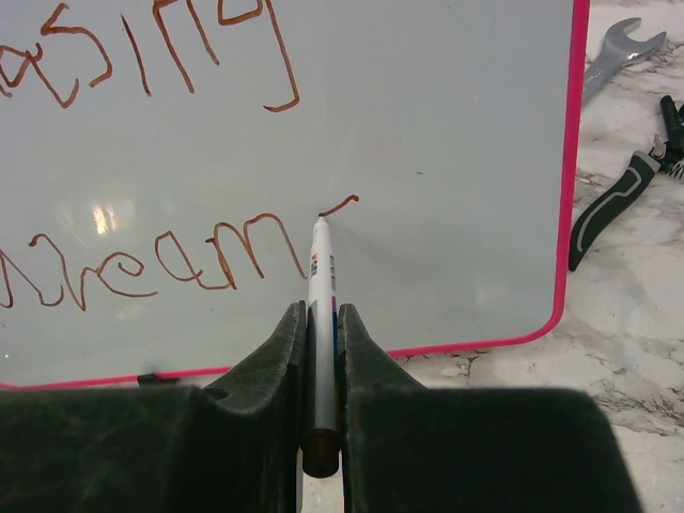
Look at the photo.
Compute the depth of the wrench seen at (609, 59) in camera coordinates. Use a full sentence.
From where the picture was taken, the wrench seen at (609, 59) is about 13.6 inches away.

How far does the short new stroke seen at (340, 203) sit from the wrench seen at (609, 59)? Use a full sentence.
distance from the wrench seen at (609, 59) to the short new stroke seen at (340, 203) is roughly 11.7 inches

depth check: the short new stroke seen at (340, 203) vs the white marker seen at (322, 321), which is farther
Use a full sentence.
For the short new stroke seen at (340, 203) versus the white marker seen at (322, 321), the deeper object is the short new stroke.

